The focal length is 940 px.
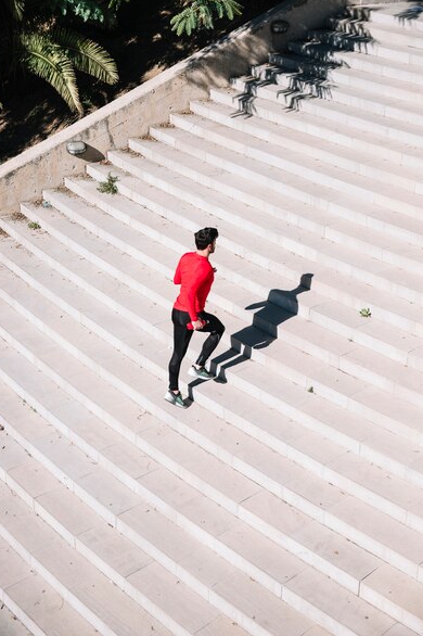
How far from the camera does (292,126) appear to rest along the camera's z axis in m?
12.7

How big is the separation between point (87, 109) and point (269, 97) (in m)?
2.95

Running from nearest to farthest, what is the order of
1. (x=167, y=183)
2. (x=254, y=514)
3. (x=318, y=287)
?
(x=254, y=514), (x=318, y=287), (x=167, y=183)

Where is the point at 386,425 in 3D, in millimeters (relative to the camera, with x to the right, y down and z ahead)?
(1576, 971, 8492)

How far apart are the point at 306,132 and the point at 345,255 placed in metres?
2.78

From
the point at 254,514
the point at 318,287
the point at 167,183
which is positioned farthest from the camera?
the point at 167,183

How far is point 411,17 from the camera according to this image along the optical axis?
45.4 feet

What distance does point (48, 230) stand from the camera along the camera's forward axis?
1266 cm

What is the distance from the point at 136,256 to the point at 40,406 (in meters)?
2.45

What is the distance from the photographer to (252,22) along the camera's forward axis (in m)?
14.0

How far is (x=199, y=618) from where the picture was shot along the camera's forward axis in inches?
303

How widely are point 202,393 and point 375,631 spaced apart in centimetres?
309

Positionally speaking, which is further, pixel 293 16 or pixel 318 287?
pixel 293 16

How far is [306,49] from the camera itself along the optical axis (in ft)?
45.9

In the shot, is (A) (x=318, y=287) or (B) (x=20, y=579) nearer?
(B) (x=20, y=579)

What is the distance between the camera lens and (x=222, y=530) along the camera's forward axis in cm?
821

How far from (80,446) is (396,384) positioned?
10.6ft

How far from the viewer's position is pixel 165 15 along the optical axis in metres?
15.6

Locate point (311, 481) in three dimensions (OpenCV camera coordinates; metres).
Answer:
(0.88, 1.44, 8.33)

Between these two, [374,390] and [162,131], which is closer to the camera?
[374,390]

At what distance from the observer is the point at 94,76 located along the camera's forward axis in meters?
14.2

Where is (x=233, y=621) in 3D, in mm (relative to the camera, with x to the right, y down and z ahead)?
(180, 2452, 7645)

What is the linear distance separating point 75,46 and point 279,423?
7.41 meters
